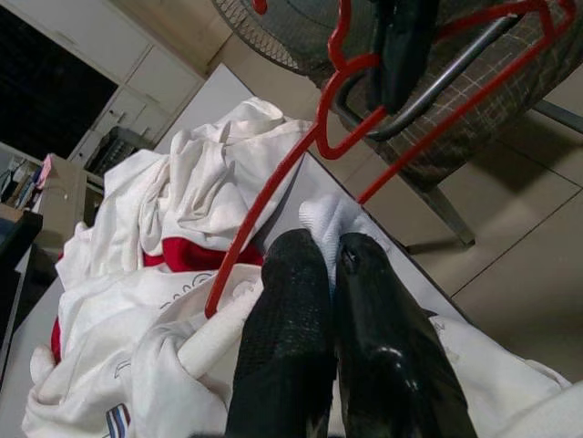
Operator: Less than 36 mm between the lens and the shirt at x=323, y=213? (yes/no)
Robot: No.
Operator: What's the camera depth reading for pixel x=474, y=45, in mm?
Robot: 627
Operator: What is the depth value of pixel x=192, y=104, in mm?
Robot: 618
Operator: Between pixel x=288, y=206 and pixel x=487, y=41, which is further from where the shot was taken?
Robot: pixel x=487, y=41
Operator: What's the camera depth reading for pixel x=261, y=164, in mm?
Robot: 340
